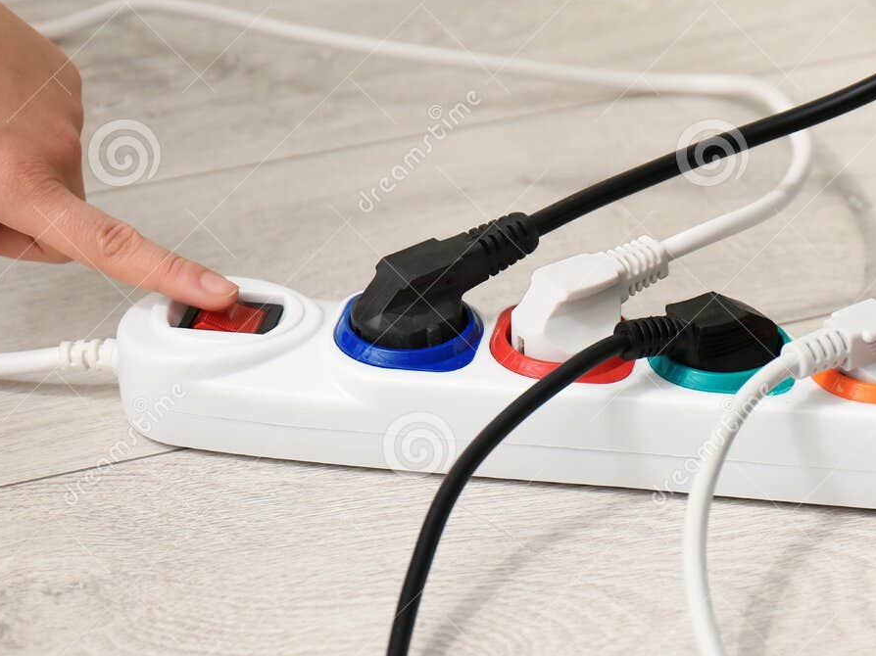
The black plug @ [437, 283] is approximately 0.031 metres in width.
